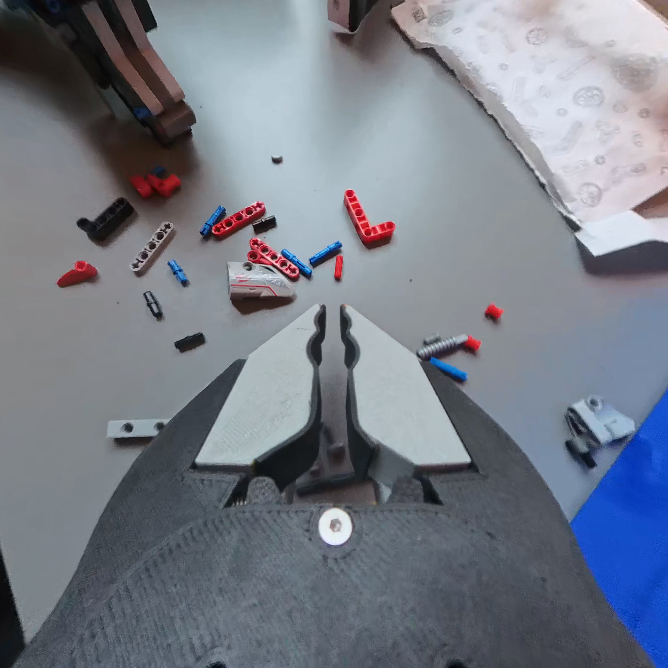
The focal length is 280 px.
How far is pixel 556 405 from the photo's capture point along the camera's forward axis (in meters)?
0.170

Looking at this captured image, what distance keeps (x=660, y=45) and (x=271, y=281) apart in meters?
0.335

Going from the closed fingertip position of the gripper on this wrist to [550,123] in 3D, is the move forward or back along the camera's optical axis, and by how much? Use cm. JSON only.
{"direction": "forward", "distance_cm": 5.4}

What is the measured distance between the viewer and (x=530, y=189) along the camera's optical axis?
0.693ft

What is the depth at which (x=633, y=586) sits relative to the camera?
10.8 cm

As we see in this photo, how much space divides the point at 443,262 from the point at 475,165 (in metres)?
0.090

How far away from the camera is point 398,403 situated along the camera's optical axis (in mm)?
79

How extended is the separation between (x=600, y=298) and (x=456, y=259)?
0.332 feet

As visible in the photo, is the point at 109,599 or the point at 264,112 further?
the point at 264,112

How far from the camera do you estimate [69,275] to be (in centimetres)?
16.6

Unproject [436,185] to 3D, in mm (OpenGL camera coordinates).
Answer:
(75, 110, -207)

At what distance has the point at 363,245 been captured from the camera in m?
0.191

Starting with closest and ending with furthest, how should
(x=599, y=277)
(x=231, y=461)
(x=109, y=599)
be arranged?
(x=109, y=599) → (x=231, y=461) → (x=599, y=277)

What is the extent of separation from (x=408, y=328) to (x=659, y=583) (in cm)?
14.0

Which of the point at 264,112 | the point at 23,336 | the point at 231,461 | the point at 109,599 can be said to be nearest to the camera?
the point at 109,599

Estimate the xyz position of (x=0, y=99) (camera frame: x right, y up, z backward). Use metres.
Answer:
(-0.242, 0.170, -0.204)

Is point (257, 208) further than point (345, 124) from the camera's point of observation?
No

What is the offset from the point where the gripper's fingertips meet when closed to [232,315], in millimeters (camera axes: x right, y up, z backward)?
(-62, -3, -20)

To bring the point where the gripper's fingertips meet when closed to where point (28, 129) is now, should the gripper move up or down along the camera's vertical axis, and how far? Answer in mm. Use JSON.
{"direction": "up", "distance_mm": 131}

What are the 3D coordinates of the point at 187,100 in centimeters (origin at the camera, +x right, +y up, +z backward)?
(-11.2, 17.9, -21.4)

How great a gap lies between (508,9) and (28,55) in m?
0.384

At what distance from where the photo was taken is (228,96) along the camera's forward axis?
0.218 m

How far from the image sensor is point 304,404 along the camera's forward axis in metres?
0.079

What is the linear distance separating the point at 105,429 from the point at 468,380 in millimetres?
208

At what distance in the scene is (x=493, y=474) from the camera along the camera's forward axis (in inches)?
2.45

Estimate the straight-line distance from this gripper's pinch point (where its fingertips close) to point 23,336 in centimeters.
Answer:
18.0

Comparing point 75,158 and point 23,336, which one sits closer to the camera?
point 23,336
